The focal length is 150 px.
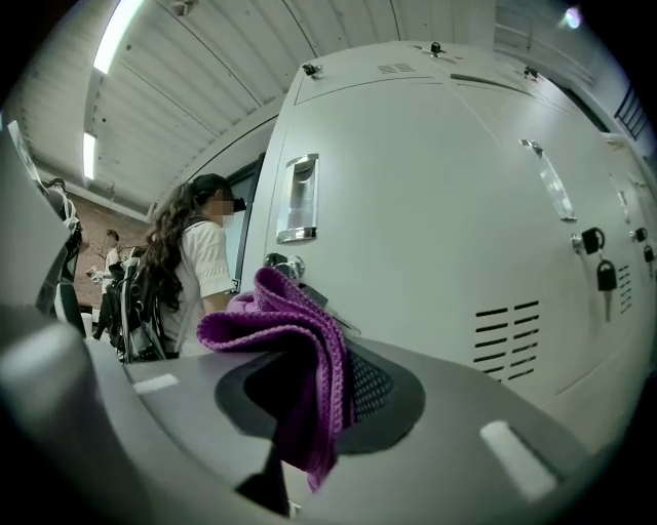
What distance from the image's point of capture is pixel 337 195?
0.137 metres

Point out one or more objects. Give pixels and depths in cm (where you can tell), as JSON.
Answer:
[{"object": "locker door", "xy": [432, 237], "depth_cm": 10.2}, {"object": "purple cloth", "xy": [297, 326]}]

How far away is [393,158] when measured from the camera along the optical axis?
0.415ft

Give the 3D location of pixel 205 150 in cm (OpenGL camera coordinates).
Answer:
(-167.6, 151.1, -155.8)

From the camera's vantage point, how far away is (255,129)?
1.280m

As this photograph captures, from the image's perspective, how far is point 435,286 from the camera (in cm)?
9.5

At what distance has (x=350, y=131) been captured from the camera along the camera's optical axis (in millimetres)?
152

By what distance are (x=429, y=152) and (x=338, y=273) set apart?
0.475ft

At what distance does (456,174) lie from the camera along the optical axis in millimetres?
103

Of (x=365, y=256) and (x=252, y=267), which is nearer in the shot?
(x=365, y=256)

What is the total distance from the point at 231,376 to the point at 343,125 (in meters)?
0.250

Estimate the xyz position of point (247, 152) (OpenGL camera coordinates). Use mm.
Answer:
(-923, 1251, -1492)

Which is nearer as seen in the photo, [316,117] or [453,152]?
[453,152]

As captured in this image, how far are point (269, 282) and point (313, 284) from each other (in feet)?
0.126

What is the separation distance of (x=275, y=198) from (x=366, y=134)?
4.96 inches

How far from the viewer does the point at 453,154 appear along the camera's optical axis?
107 mm

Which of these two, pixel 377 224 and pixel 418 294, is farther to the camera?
pixel 377 224

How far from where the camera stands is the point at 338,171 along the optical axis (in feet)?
0.469
